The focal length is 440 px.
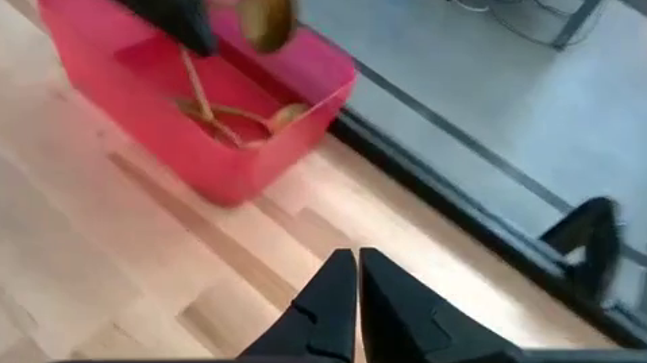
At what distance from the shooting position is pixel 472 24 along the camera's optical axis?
8.275 ft

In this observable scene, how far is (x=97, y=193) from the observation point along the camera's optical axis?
266 mm

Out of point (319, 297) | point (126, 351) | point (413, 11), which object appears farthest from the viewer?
point (413, 11)

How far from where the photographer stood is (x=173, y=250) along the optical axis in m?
0.26

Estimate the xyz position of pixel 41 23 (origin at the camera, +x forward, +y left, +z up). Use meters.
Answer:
(0.344, 0.224, 0.125)

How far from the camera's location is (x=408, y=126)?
180.8 cm

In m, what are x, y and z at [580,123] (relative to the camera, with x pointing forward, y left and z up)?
(2.188, -1.272, 0.286)

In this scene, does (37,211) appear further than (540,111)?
No

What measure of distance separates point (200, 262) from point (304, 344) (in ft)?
0.69

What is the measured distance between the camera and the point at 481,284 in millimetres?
304

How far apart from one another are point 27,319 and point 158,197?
9.7cm

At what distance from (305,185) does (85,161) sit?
14.6 cm

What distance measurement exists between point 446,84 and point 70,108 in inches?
77.53

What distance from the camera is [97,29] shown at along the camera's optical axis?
0.32m

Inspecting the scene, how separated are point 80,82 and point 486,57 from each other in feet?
7.72

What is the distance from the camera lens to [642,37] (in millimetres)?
3113

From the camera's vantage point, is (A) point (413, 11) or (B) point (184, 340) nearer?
(B) point (184, 340)

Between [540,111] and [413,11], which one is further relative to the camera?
[413,11]

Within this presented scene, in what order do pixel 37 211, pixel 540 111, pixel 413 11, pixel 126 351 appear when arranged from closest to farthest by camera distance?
pixel 126 351 → pixel 37 211 → pixel 540 111 → pixel 413 11

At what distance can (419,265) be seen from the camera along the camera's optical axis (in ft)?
0.98

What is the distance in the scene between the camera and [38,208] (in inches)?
9.85

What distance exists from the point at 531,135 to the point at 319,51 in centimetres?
194.1

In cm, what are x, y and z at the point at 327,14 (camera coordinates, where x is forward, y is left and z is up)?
(218.2, -1.9, 82.6)
